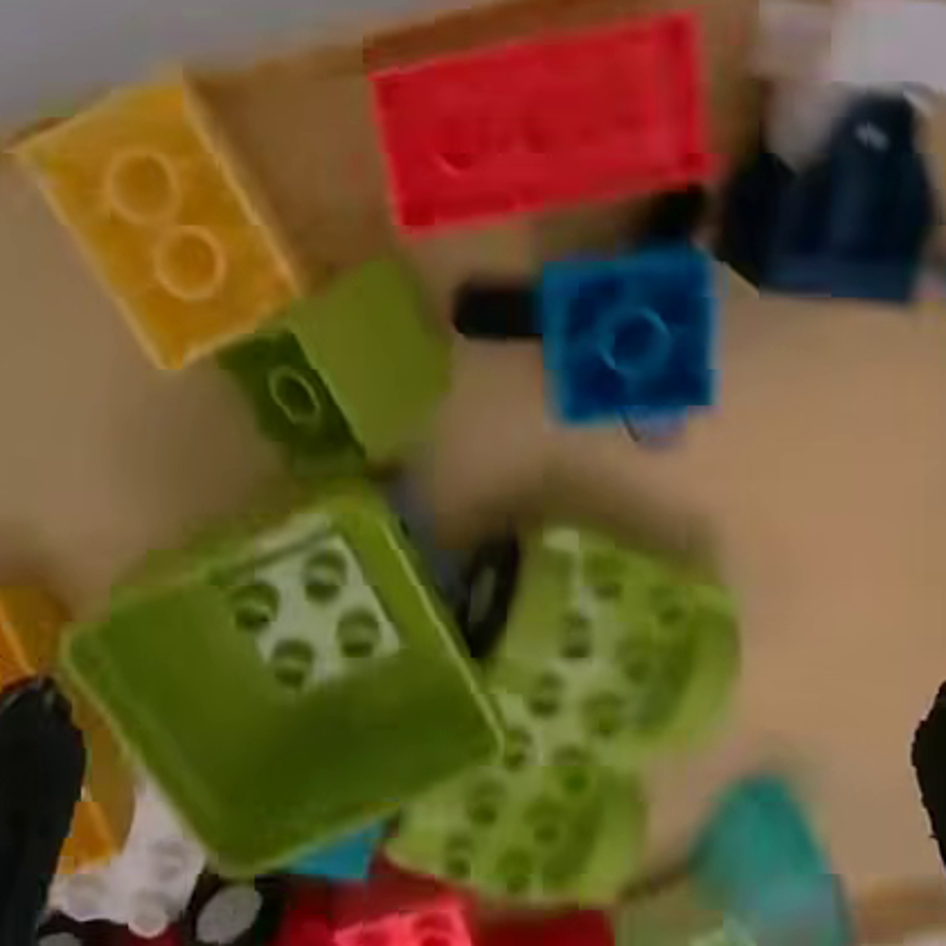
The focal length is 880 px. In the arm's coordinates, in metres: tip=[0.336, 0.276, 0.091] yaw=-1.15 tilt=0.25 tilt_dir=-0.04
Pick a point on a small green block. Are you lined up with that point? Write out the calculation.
Small green block: at (370, 361)
Where the gripper would land: (437, 449)
Error right in the picture ≈ -0.014 m
Error up in the picture ≈ 0.026 m
Picture right, in the arm's axes = (cos(yaw), sin(yaw)) = (cos(-1.15), sin(-1.15)) = (0.408, -0.913)
Picture up, in the arm's axes = (-sin(yaw), cos(yaw)) = (0.913, 0.408)
Move = error right * picture right + error up * picture up = -0.014 * (0.408, -0.913) + 0.026 * (0.913, 0.408) = (0.018, 0.023) m
New position = tip + move = (0.336, 0.276) + (0.018, 0.023) = (0.354, 0.299) m
Length of the move = sqrt(0.018^2 + 0.023^2) = 0.029 m
Lined up (within 0.02 m)? 0.029 >= 0.02, so no
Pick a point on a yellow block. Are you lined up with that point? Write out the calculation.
Yellow block: at (161, 221)
Where the gripper would land: (437, 449)
Error right in the picture ≈ -0.052 m
Error up in the picture ≈ 0.053 m
Picture right, in the arm's axes = (cos(yaw), sin(yaw)) = (cos(-1.15), sin(-1.15)) = (0.408, -0.913)
Picture up, in the arm's axes = (-sin(yaw), cos(yaw)) = (0.913, 0.408)
Move = error right * picture right + error up * picture up = -0.052 * (0.408, -0.913) + 0.053 * (0.913, 0.408) = (0.027, 0.069) m
New position = tip + move = (0.336, 0.276) + (0.027, 0.069) = (0.363, 0.345) m
Length of the move = sqrt(0.027^2 + 0.069^2) = 0.074 m
Lined up (within 0.02 m)? 0.074 >= 0.02, so no
